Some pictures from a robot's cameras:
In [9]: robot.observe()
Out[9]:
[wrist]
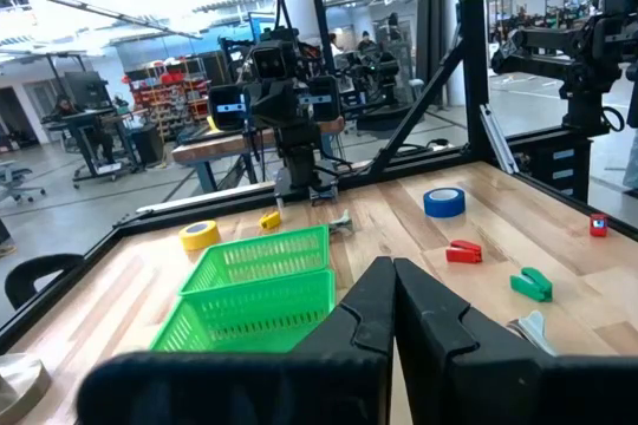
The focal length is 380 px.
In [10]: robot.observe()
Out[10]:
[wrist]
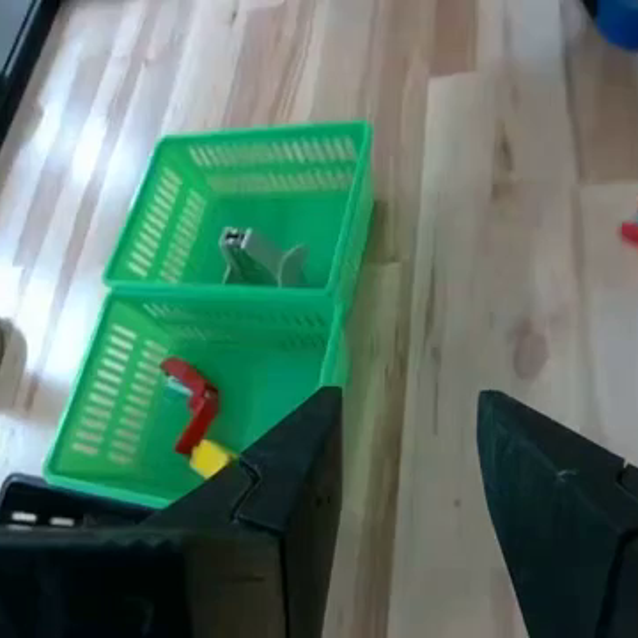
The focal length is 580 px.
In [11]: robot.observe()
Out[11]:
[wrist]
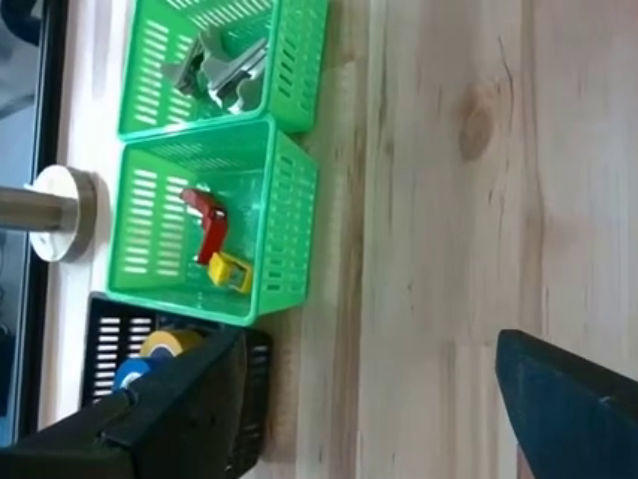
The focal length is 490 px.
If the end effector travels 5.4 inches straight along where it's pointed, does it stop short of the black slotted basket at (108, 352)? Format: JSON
{"estimate": true}
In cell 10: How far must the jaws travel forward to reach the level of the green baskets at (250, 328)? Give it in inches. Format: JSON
{"estimate_in": 8.6}
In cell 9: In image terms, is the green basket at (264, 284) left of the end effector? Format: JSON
{"estimate": true}
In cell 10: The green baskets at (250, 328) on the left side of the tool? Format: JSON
{"estimate": true}
